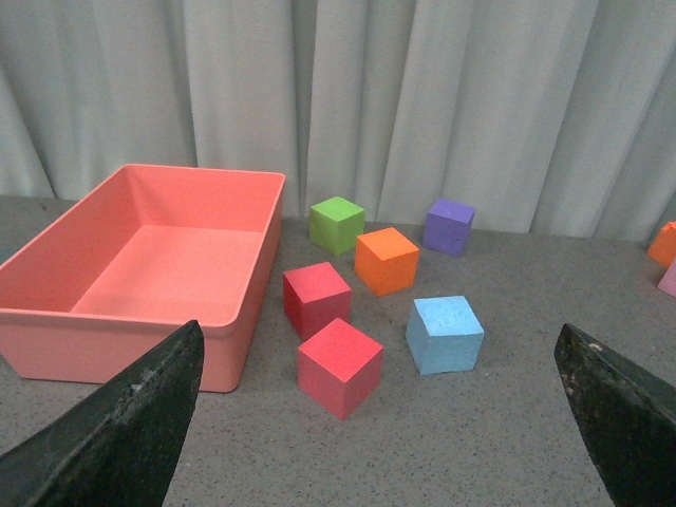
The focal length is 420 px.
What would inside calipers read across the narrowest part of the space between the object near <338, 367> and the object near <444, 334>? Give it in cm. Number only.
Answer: 5.0
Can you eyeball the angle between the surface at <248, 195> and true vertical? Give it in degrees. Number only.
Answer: 1
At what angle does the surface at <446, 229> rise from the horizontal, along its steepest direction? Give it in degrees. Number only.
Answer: 87
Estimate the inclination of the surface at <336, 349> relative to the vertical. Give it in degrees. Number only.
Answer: 88
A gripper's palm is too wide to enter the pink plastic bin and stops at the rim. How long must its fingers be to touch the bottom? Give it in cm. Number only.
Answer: 9.9
